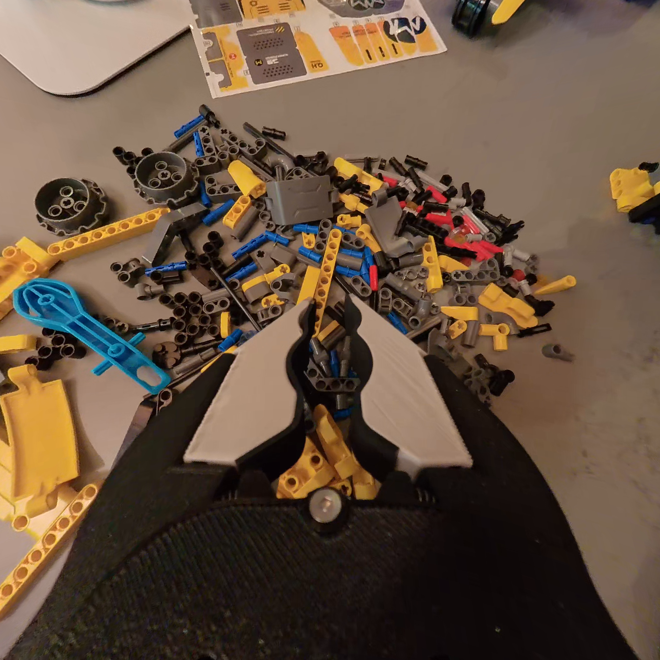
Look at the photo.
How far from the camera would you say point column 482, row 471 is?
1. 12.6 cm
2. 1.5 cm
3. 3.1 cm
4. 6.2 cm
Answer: 4.
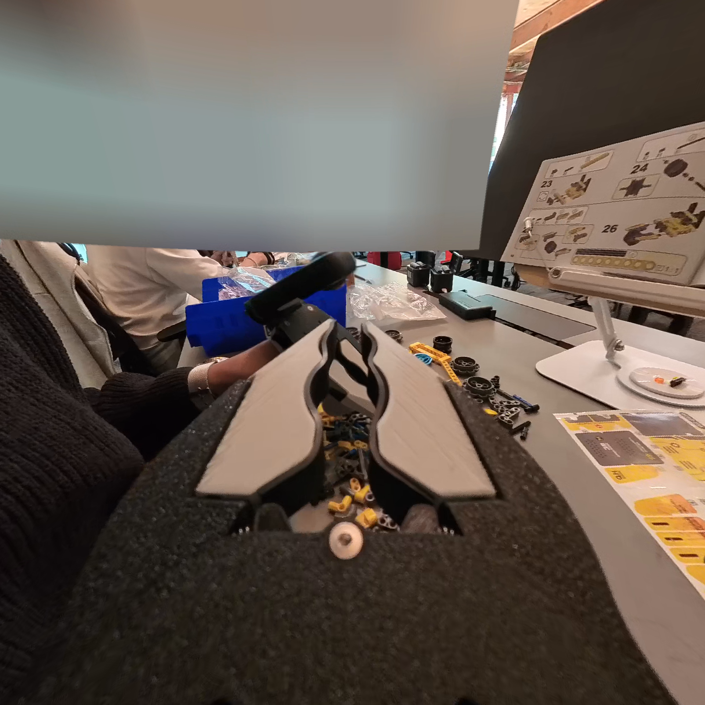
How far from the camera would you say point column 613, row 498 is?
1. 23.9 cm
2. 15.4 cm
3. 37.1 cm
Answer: 1.
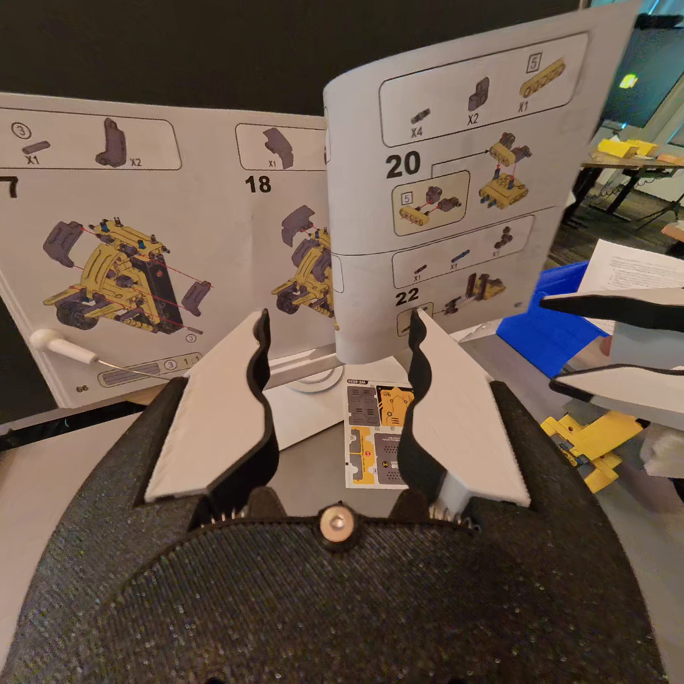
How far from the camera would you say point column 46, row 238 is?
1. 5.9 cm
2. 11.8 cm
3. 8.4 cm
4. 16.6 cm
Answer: 2.
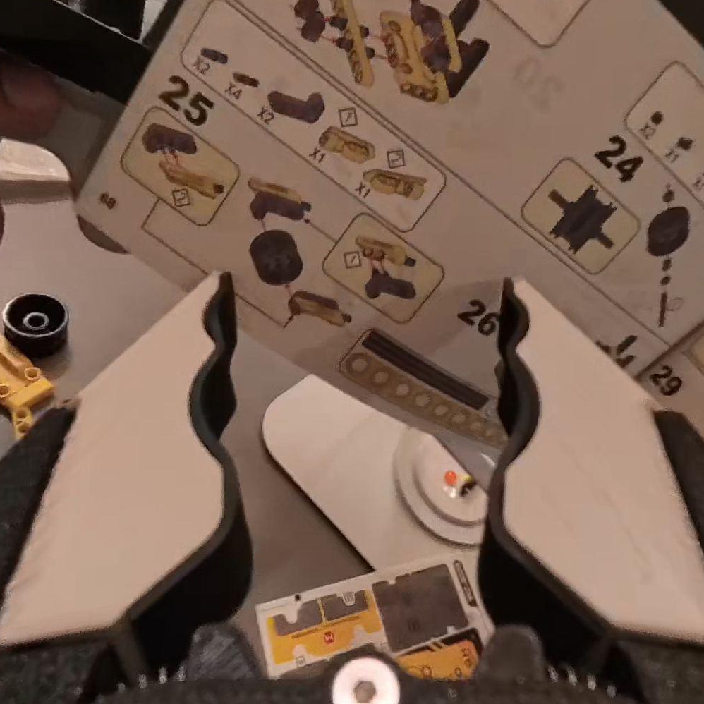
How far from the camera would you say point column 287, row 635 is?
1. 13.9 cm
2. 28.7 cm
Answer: 2.
